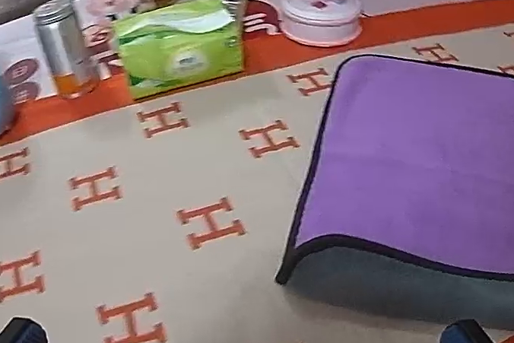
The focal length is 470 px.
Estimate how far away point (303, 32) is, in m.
0.56
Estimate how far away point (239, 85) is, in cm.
51.7
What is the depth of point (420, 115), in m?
0.46
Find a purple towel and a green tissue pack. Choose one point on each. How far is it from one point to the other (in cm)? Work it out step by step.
Purple towel: pixel (454, 174), depth: about 40.0 cm
Green tissue pack: pixel (184, 44), depth: about 48.3 cm
Difference in the image plane: about 29.3 cm
Depth difference = 48.3 - 40.0 = 8.3 cm
Straight-line distance = sqrt(difference in the image plane^2 + depth difference^2) = sqrt(29.3^2 + 8.3^2) = 30.5 cm
